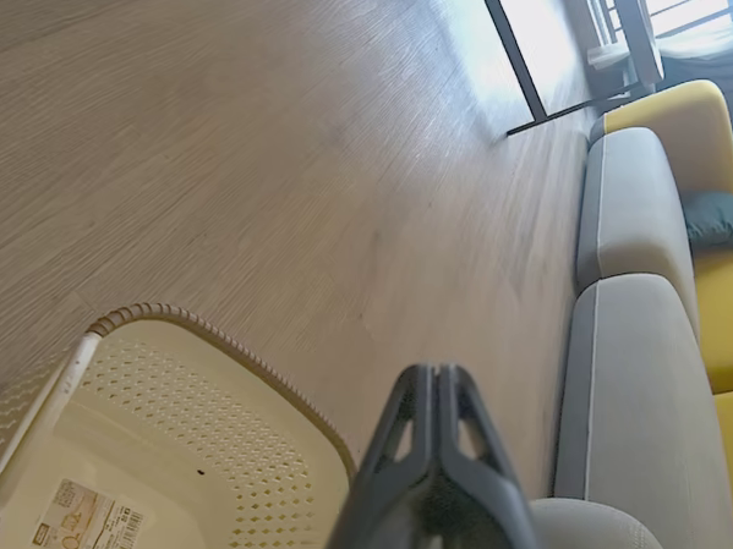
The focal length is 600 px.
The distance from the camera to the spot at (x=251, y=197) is 0.78 meters.
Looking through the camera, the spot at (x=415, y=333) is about 1.02 meters away.
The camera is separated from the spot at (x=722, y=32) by 3.34 meters.
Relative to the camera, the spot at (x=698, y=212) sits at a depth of 2.67 meters.
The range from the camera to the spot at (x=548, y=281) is 1.76 meters.
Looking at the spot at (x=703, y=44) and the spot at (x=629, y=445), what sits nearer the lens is the spot at (x=629, y=445).
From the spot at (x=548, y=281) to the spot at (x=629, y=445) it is 0.62 meters.
